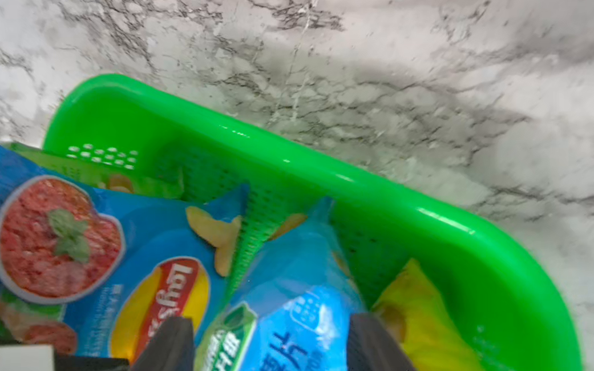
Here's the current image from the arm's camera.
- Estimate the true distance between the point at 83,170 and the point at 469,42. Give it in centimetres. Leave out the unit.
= 30.8
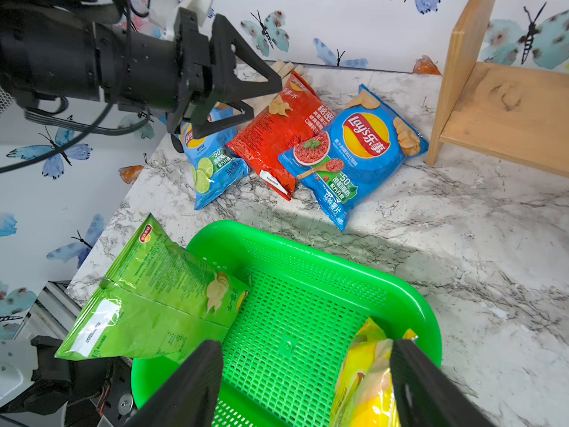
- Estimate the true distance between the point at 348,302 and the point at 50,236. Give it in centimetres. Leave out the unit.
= 70.5
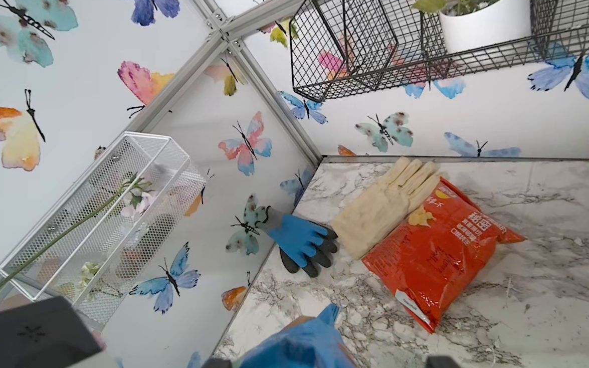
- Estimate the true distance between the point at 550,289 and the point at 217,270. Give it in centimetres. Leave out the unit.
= 64.6
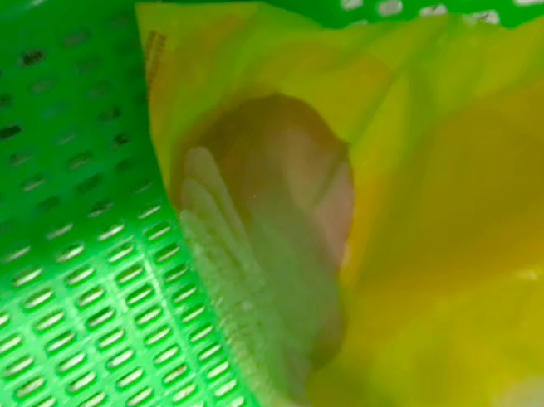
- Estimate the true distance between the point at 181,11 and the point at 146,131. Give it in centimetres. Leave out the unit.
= 3.6
